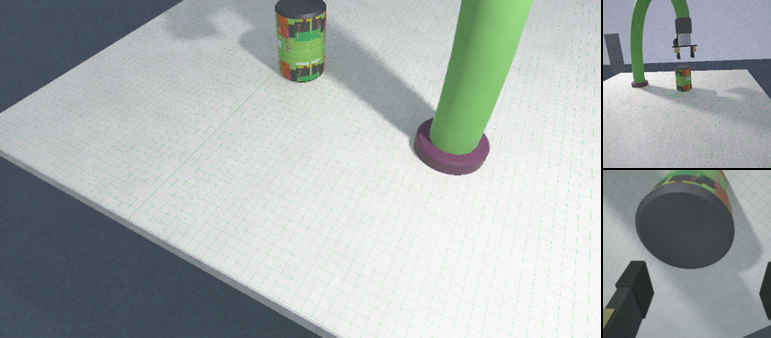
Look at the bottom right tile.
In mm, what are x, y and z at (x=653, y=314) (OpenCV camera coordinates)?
(-88, 162, 428)

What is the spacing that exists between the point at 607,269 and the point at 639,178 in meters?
0.204

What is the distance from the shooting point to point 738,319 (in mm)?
392

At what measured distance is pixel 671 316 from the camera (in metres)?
0.423

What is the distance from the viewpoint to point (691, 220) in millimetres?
105

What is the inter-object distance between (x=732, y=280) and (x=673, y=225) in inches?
8.93

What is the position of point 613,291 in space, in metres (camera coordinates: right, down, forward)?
(-0.166, 0.085, 0.377)

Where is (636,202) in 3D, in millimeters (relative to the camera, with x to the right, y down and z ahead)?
(-68, -71, 224)

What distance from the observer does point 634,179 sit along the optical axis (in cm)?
20.4

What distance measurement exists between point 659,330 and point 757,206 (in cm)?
45.3

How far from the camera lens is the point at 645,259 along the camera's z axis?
0.294 metres

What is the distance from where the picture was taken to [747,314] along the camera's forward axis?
372 mm

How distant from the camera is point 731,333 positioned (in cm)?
44.8

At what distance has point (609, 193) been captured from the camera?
222 mm

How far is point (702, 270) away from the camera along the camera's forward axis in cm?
29.3
